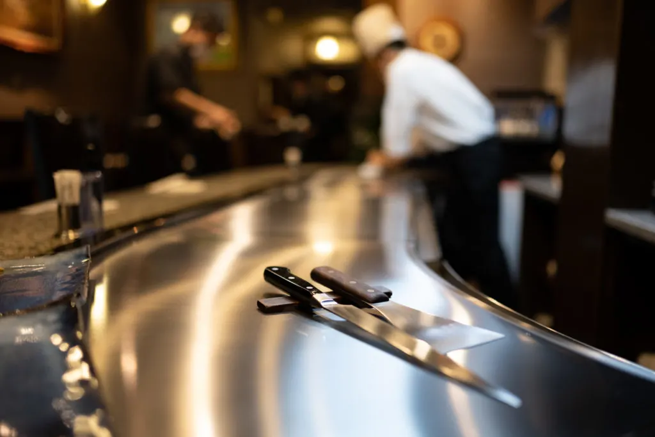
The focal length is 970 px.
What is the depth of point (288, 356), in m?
2.284
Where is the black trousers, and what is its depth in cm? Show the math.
Position in the image: (473, 217)
Edge pixels: (462, 146), (486, 294)
Size in pixels = sqrt((486 - 462)^2 + (294 - 146)^2) = 150 px
Real size ≈ 72.4 cm
Depth = focal length * real size / size in pixels = 970 * 72.4 / 150 = 468.2 cm
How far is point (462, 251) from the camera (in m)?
4.761
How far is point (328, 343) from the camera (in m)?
2.317
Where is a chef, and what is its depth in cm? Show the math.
Position in the image: (447, 137)
Edge pixels: (379, 4), (510, 305)
Size in pixels = sqrt((510 - 379)^2 + (305 - 4)^2) = 328 px
Real size ≈ 157.8 cm
Depth = focal length * real size / size in pixels = 970 * 157.8 / 328 = 466.7 cm
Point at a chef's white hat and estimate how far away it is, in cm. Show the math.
Position in the image: (377, 29)
Edge pixels: (360, 45), (393, 12)
Size in pixels = sqrt((393 - 360)^2 + (45 - 12)^2) = 47 px
Real size ≈ 22.5 cm
Depth = focal length * real size / size in pixels = 970 * 22.5 / 47 = 464.4 cm
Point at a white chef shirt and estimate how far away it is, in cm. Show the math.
Position in the image: (432, 106)
Edge pixels: (387, 87), (494, 131)
Size in pixels = sqrt((494 - 387)^2 + (131 - 87)^2) = 116 px
Real size ≈ 54.9 cm
Depth = focal length * real size / size in pixels = 970 * 54.9 / 116 = 459.1 cm
